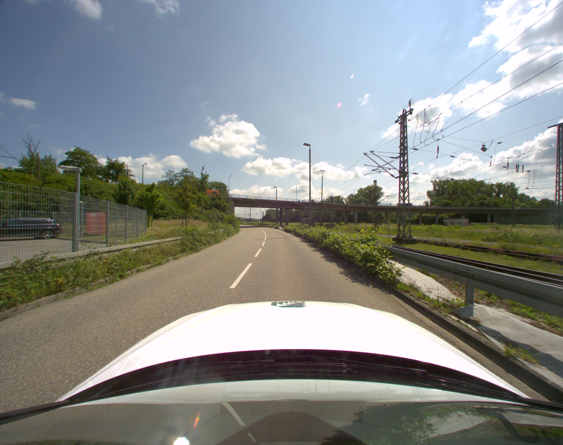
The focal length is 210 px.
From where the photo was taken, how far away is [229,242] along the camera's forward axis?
16.3 metres

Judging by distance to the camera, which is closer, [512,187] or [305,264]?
[305,264]

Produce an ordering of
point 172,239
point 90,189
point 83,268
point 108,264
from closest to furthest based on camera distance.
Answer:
point 83,268, point 108,264, point 172,239, point 90,189

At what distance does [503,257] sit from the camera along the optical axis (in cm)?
1069

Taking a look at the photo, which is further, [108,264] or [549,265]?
[549,265]

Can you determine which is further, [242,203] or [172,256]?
[242,203]

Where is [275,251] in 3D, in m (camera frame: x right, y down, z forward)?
(-0.51, 1.54, 11.00)

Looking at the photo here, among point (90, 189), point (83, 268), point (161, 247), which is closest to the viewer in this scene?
point (83, 268)

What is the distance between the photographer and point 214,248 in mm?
12656

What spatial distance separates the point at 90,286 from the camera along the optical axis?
16.8ft

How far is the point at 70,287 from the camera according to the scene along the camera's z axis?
459 cm

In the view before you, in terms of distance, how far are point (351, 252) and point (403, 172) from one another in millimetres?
13383

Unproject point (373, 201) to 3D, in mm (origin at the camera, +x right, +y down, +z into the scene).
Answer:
(15873, -3515, 37848)

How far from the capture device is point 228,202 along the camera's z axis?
5184 cm

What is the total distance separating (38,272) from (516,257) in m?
18.2

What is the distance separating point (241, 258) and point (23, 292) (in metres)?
5.76

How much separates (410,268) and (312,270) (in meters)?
2.67

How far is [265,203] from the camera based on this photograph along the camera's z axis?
218 ft

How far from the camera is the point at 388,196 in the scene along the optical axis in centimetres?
3583

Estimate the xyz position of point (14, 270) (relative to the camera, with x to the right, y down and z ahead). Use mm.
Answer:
(-5104, 921, 3969)

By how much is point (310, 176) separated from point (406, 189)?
32.6ft

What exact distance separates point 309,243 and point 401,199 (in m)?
9.14

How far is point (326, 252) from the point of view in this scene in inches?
402
